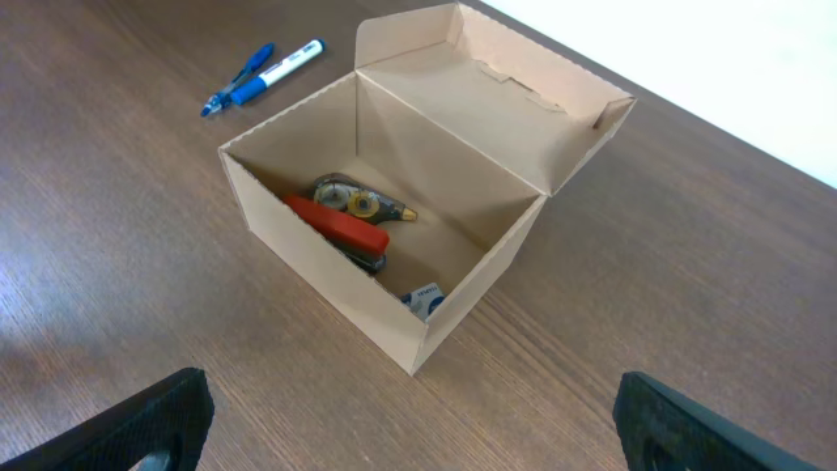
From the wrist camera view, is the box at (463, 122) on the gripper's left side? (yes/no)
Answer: No
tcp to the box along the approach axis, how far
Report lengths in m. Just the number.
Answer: 0.275
